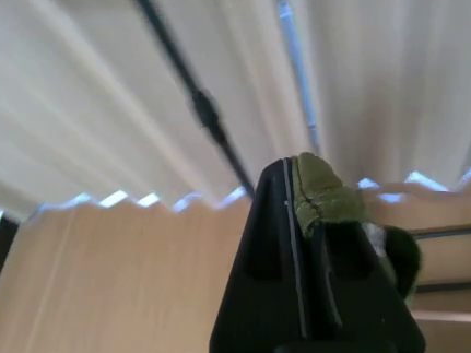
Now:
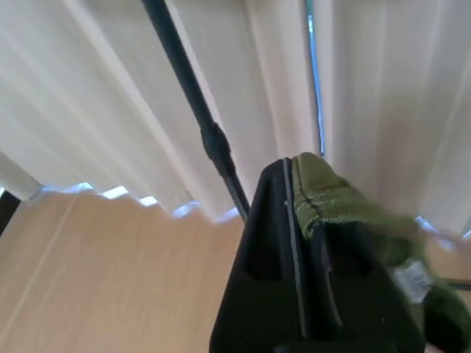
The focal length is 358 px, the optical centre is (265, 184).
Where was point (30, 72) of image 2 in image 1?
[8, 85]
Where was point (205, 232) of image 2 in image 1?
[208, 221]
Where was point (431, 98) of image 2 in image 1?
[407, 44]
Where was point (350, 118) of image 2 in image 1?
[331, 78]
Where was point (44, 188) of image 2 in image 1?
[41, 206]
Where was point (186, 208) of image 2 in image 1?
[186, 200]
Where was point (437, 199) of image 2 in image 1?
[429, 149]
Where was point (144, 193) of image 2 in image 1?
[144, 193]
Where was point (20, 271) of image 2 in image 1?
[32, 290]
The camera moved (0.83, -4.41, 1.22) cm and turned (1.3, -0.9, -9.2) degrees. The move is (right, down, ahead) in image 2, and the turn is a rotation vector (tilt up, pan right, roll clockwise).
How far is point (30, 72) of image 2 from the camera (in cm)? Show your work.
Match in image 1: (8, 85)
Lens distortion: small
Corrected for the turn = (8, 85) rotated by (-1.3, 0.9, 9.2) degrees = (36, 56)
Shift in y = 56 - 72 = -16 px
Pixels from centre = 56 - 184 = -128 px
Depth = (focal length · move down - pixels from centre · move ahead) / shift = (358 · (-4.41) - (-128) · 1.22) / (-16) = (-1578.78 - (-156.16)) / (-16) = -1422.62 / (-16) = 88.9 cm
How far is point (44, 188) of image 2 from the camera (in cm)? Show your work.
Match in image 1: (41, 206)
Lens distortion: small
Corrected for the turn = (41, 206) rotated by (-1.3, 0.9, 9.2) degrees = (47, 179)
Shift in y = 179 - 188 = -9 px, too small to triangulate
Depth ≈ 159.2 cm
